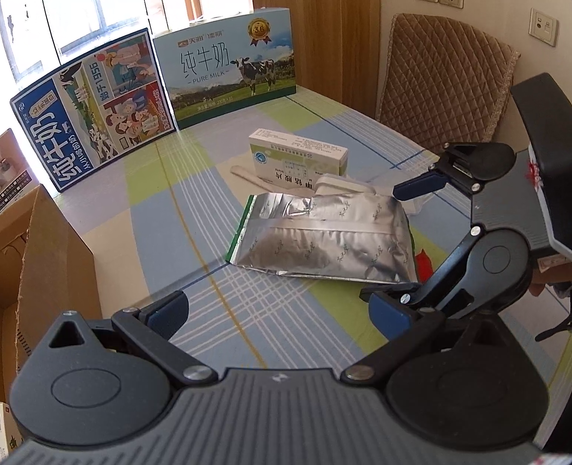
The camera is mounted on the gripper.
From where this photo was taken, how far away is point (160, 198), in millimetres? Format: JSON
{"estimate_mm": 371}
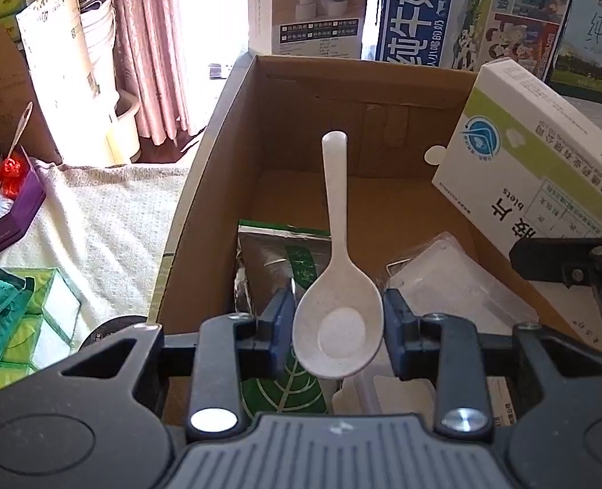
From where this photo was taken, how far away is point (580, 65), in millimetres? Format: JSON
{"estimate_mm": 520}
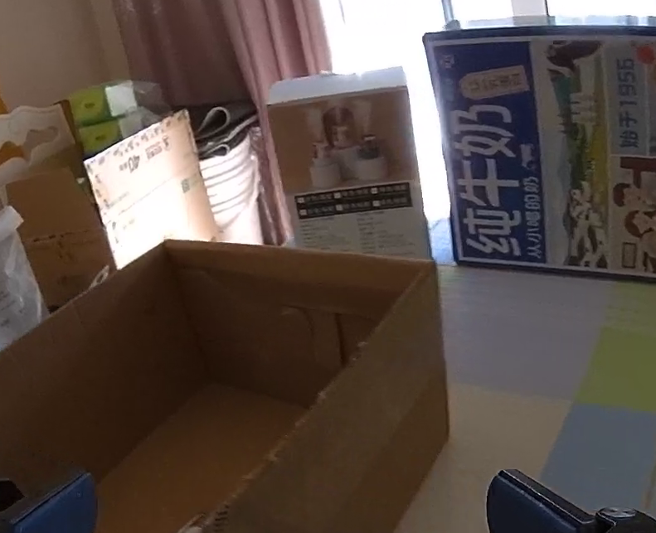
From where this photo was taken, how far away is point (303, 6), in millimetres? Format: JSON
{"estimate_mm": 1483}
